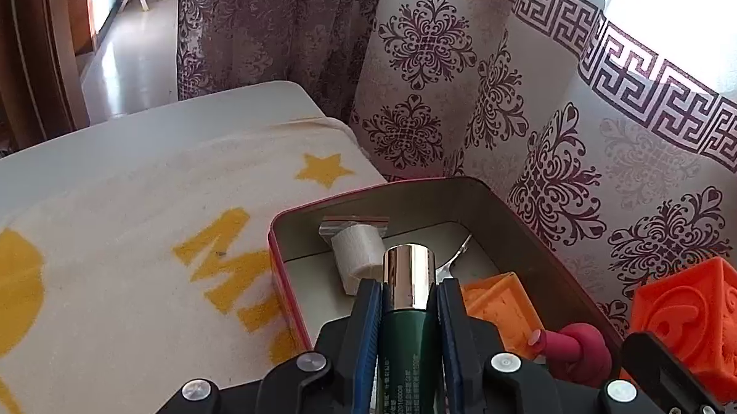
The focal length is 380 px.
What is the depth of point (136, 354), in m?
0.190
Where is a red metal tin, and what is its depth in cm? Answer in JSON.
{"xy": [294, 313], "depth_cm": 19.1}
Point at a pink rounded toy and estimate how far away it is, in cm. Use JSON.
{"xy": [580, 352], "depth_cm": 20.3}
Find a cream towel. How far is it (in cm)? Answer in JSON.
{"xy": [97, 282], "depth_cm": 21.5}
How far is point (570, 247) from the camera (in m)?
0.298
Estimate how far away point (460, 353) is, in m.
0.083
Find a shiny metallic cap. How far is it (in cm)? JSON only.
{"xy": [409, 276], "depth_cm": 11.6}
